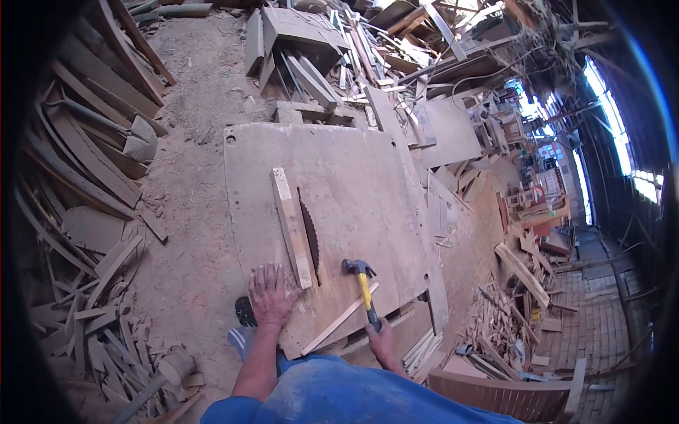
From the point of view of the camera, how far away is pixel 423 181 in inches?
83.48

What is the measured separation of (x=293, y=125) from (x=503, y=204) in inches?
200.99

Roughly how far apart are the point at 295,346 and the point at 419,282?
1.919ft

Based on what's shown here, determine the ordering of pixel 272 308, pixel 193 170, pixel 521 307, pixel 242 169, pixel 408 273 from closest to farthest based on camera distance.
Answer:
pixel 272 308
pixel 242 169
pixel 408 273
pixel 193 170
pixel 521 307

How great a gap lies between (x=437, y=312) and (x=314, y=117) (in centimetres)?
119.7

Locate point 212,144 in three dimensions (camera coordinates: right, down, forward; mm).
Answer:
(-858, -465, 1143)

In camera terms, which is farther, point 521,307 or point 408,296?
point 521,307

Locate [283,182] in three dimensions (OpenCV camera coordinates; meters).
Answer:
(-0.179, -0.100, 0.600)

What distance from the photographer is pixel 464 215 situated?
2.91 metres

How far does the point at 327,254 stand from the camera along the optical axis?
0.68 metres

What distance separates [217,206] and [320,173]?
866mm

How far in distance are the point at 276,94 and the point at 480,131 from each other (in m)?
2.43

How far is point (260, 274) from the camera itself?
532mm

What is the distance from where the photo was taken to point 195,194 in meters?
1.09

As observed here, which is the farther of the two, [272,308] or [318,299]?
[318,299]

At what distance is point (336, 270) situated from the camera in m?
0.69

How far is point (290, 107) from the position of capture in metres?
0.80

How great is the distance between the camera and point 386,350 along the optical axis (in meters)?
0.50

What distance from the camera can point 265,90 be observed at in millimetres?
1341

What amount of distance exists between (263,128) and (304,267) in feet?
1.48

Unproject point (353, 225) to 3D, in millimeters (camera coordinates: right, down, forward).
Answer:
(26, 29, 755)

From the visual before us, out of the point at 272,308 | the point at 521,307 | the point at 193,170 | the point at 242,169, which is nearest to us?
the point at 272,308

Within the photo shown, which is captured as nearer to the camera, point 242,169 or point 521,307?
point 242,169
